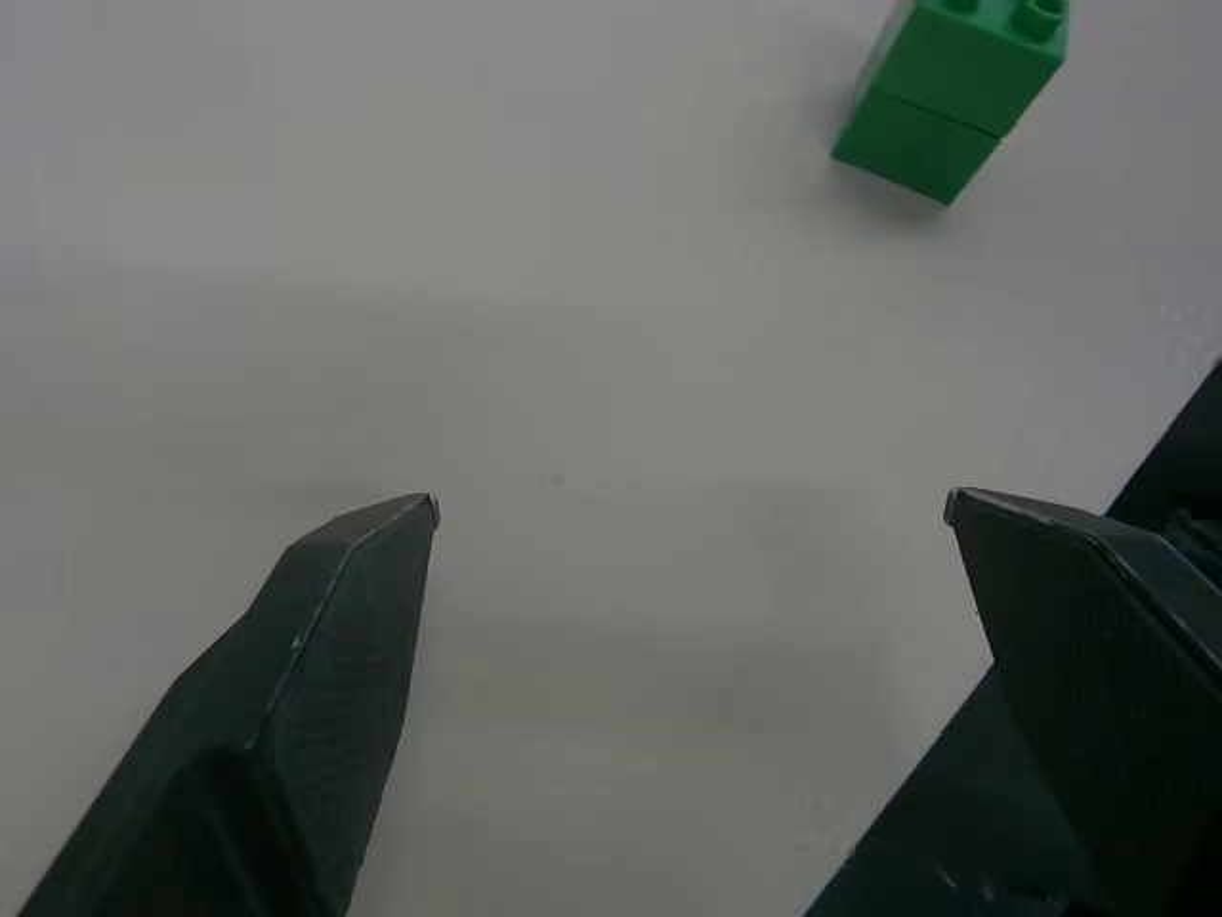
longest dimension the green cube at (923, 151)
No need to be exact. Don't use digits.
three centimetres
